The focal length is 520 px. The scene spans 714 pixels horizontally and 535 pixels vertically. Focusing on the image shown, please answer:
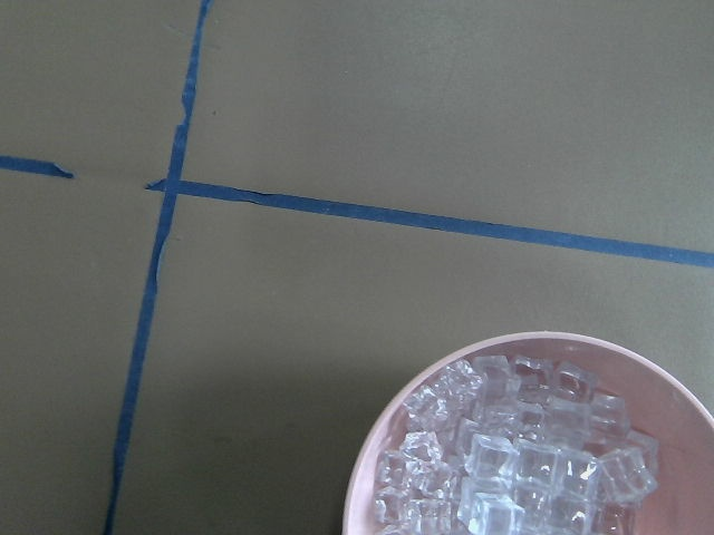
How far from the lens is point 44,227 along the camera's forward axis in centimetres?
37.6

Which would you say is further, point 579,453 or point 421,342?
point 421,342

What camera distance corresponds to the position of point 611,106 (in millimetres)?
368

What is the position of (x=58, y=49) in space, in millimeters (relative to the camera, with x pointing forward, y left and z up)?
(387, 226, 163)

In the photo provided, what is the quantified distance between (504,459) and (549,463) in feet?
0.085

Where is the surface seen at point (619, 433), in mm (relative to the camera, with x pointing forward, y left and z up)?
(301, -152, -98)

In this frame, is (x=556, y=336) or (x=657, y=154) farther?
(x=657, y=154)

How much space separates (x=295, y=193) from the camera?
0.372m

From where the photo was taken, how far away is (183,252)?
37.1cm

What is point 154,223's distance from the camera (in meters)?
0.374

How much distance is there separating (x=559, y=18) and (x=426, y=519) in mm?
354

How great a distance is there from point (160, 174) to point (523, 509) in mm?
326

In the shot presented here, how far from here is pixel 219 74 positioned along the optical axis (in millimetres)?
381

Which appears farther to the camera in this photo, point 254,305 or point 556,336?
point 254,305

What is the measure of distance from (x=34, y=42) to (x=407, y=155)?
296mm

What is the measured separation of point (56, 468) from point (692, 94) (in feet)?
1.718

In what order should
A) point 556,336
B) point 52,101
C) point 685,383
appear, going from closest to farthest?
point 556,336 < point 685,383 < point 52,101

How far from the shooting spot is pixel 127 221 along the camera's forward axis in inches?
14.74

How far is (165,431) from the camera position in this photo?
1.187 ft

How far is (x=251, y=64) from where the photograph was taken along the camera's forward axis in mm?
381

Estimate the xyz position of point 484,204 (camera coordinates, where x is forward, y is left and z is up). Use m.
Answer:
(0.366, -0.090, 0.043)

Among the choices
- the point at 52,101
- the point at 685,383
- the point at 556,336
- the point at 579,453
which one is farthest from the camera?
the point at 52,101

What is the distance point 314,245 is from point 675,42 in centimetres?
29.8
